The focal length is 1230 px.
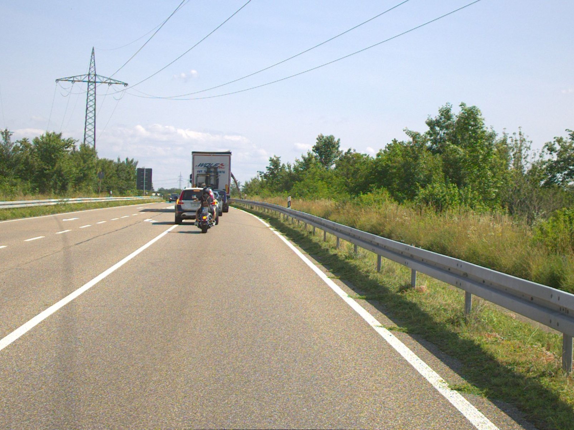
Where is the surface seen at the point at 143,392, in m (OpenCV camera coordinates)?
(-1.07, 1.32, 9.15)

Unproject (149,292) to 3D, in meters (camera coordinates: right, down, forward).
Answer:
(-1.99, 1.11, 17.74)

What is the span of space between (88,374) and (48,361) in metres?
0.82

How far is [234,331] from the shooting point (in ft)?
42.4

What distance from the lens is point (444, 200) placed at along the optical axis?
44263 mm

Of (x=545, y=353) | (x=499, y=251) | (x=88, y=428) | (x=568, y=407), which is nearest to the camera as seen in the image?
(x=88, y=428)

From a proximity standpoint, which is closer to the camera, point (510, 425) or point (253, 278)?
point (510, 425)

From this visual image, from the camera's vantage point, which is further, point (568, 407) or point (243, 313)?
point (243, 313)

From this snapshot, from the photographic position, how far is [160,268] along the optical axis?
2276cm

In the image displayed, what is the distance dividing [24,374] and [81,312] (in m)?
4.78

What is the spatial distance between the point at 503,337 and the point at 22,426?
577 cm

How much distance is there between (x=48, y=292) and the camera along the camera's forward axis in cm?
1742

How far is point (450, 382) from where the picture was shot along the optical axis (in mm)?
9745

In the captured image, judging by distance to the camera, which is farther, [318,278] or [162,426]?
[318,278]

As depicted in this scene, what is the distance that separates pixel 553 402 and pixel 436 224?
31.1 metres

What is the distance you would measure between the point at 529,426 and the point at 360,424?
1.10 metres

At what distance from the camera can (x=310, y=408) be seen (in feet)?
28.0

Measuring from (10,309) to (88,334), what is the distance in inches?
98.2

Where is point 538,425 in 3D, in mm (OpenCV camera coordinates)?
(1623, 1353, 7973)

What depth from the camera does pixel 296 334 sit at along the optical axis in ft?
42.1

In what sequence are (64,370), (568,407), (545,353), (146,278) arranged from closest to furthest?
(568,407), (64,370), (545,353), (146,278)

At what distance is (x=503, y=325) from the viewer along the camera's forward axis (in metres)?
13.3

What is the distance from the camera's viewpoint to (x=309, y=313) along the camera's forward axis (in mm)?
14806
